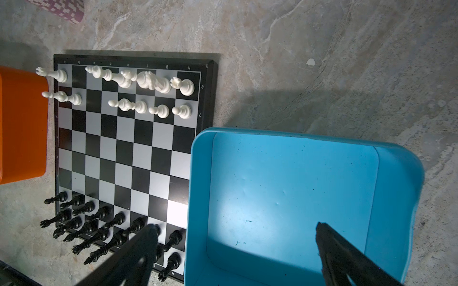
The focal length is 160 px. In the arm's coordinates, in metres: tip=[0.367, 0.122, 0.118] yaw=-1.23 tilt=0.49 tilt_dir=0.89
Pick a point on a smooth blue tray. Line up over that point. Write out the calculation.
Smooth blue tray: at (272, 183)
Where the gripper would land: (257, 179)
Error right in the image ~ 0.018 m
Error up in the image ~ -0.002 m
Image right, in the arm's axes = (cos(yaw), sin(yaw)) = (cos(-1.23), sin(-1.23)) = (0.334, -0.942)
Image up, in the arm's axes = (-sin(yaw), cos(yaw)) = (0.942, 0.334)
Move = error right * image right + error up * image up = 0.018 * (0.334, -0.942) + (-0.002) * (0.942, 0.334) = (0.004, -0.018) m
Target = tip + move = (0.367, 0.122) + (0.004, -0.018) = (0.371, 0.104) m
Length of the move = sqrt(0.004**2 + (-0.018)**2) = 0.018 m
Lined up to begin with (within 0.02 m)? 0.018 < 0.02, so yes
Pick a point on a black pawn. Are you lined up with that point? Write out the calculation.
Black pawn: at (61, 197)
Where the gripper would land: (257, 179)
Error right in the image ~ -0.326 m
Error up in the image ~ -0.048 m
Image right, in the arm's axes = (cos(yaw), sin(yaw)) = (cos(-1.23), sin(-1.23)) = (0.334, -0.942)
Image up, in the arm's axes = (-sin(yaw), cos(yaw)) = (0.942, 0.334)
Move = error right * image right + error up * image up = -0.326 * (0.334, -0.942) + (-0.048) * (0.942, 0.334) = (-0.154, 0.291) m
Target = tip + move = (0.367, 0.122) + (-0.154, 0.291) = (0.213, 0.413) m
Length of the move = sqrt((-0.154)**2 + 0.291**2) = 0.329 m
Lined up (within 0.02 m)? 0.329 >= 0.02, so no
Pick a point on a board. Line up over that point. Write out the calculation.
Board: at (123, 153)
Where the gripper would land: (257, 179)
Error right in the image ~ -0.194 m
Error up in the image ~ 0.025 m
Image right, in the arm's axes = (cos(yaw), sin(yaw)) = (cos(-1.23), sin(-1.23)) = (0.334, -0.942)
Image up, in the arm's axes = (-sin(yaw), cos(yaw)) = (0.942, 0.334)
Move = error right * image right + error up * image up = -0.194 * (0.334, -0.942) + 0.025 * (0.942, 0.334) = (-0.041, 0.191) m
Target = tip + move = (0.367, 0.122) + (-0.041, 0.191) = (0.326, 0.313) m
Length of the move = sqrt((-0.041)**2 + 0.191**2) = 0.195 m
Lined up to begin with (within 0.02 m)? 0.195 >= 0.02, so no
